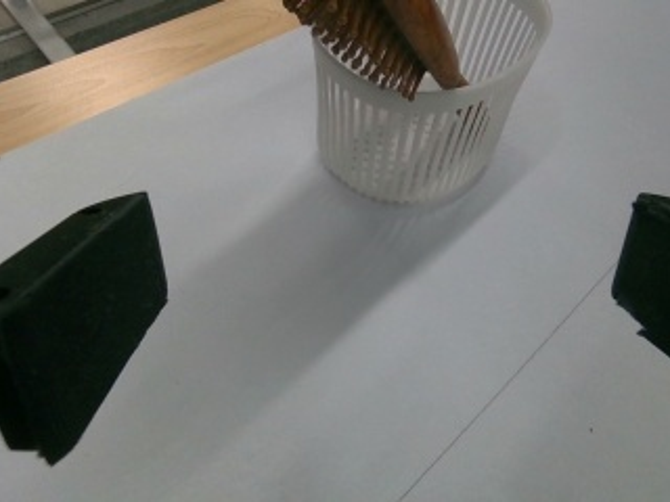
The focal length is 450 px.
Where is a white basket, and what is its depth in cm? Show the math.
Location: (405, 149)
Edge pixels: (319, 101), (511, 101)
Span in the image = 511 − 319 = 192 px
Real span ≈ 10.4 cm
Depth = focal length × real span ÷ span in the image = 450 × 10.4 ÷ 192 = 24.4 cm
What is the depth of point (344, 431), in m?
0.211
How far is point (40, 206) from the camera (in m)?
0.262
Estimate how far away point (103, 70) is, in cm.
35.7
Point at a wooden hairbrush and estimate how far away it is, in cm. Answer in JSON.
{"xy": [388, 36], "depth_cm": 16.8}
